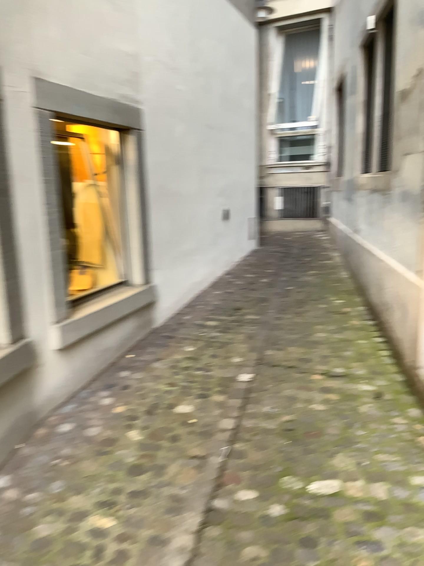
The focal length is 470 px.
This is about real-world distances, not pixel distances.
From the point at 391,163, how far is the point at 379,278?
0.77 metres

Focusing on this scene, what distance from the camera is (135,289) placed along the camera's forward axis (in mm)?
3660

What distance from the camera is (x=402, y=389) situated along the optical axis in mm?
2787

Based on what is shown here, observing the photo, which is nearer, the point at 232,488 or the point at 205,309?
the point at 232,488

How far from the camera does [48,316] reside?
2.65 m

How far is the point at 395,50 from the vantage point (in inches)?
114

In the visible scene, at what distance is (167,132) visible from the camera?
13.6ft

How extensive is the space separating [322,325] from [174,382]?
57.6 inches

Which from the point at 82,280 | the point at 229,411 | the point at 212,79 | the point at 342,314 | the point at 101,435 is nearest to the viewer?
the point at 101,435

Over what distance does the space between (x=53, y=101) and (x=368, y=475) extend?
2.48 metres

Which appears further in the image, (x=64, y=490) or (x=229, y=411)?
(x=229, y=411)

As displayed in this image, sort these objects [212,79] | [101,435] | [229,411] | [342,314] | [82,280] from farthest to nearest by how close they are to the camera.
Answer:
[212,79] > [342,314] > [82,280] > [229,411] > [101,435]

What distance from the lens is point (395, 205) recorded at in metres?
3.08

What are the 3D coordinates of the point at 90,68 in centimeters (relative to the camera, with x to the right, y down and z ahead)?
(-75, -129, 293)

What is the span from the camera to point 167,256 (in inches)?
167

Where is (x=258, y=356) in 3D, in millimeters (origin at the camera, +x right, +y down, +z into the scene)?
(332, 555, 3309)

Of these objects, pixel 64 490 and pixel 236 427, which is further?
pixel 236 427

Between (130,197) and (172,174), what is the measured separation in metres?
0.77

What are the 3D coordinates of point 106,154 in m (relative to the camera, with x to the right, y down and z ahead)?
(-0.77, -0.89, 3.46)

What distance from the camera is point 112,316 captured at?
332cm

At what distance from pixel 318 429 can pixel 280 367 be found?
0.73 m

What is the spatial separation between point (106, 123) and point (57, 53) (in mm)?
639

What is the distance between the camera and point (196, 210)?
4.84m
